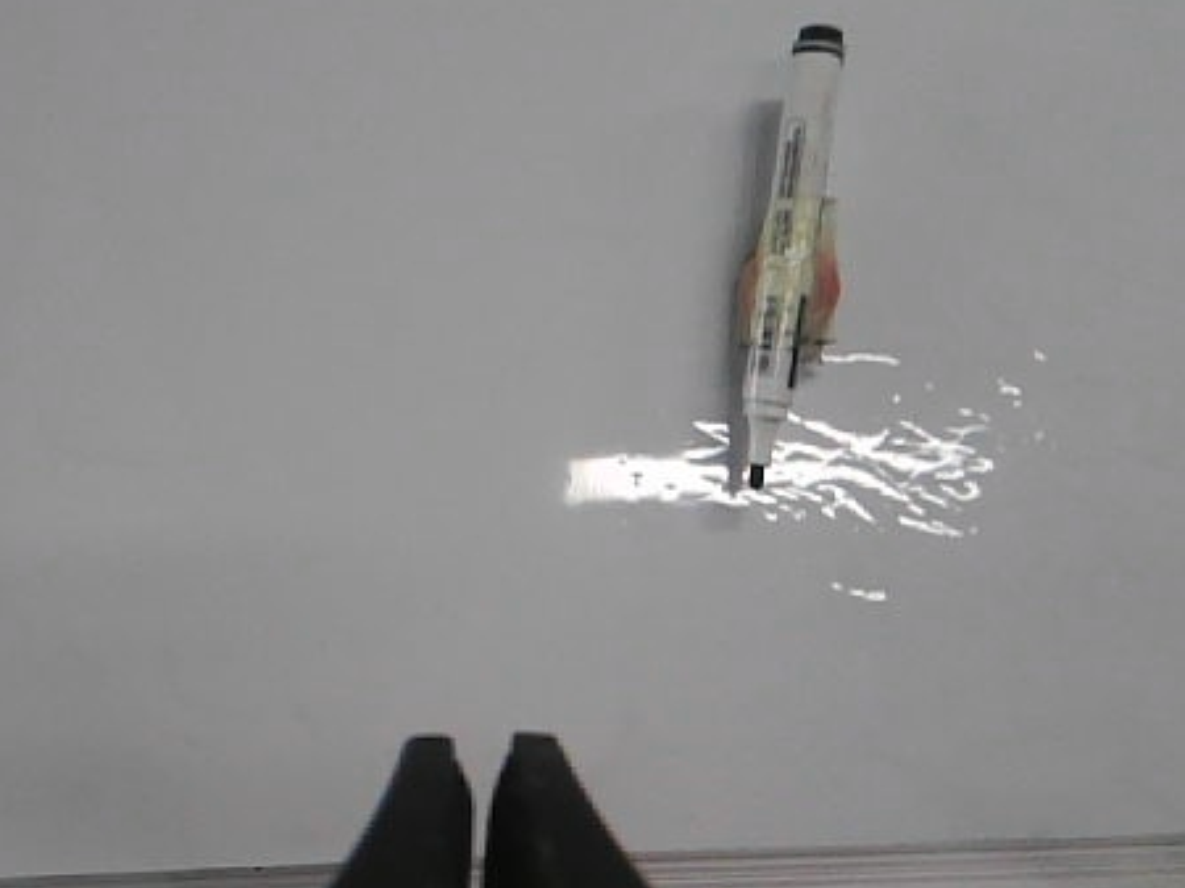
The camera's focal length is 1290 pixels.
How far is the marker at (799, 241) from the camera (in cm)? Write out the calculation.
Real size ~ 13.7 cm
Edge pixels: (752, 486), (841, 33)
Size in pixels = sqrt((841 - 752)**2 + (486 - 33)**2) = 462 px
Depth = focal length * real size / size in pixels = 1290 * 13.7 / 462 = 38.3 cm
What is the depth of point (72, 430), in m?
0.397
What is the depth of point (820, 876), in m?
0.390
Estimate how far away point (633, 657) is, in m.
0.393
